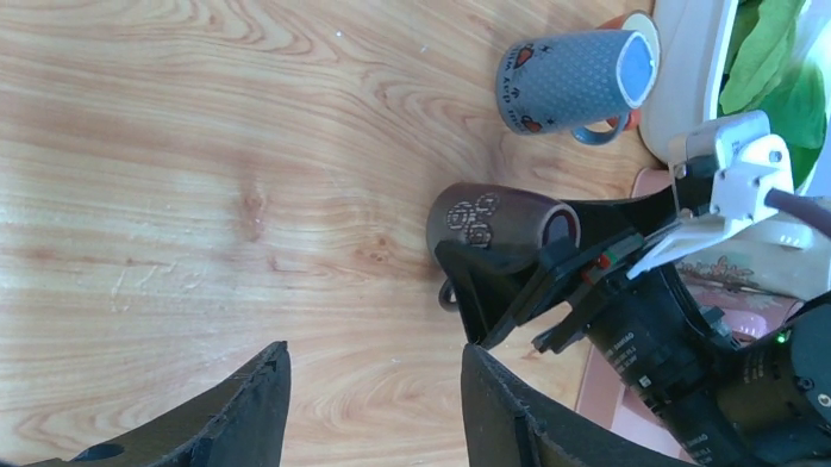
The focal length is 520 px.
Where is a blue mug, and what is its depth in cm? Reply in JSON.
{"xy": [575, 78], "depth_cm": 33.2}
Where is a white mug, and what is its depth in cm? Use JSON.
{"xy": [779, 259], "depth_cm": 43.1}
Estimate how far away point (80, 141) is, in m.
0.234
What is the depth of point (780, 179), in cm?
21.6
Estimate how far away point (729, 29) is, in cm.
40.3
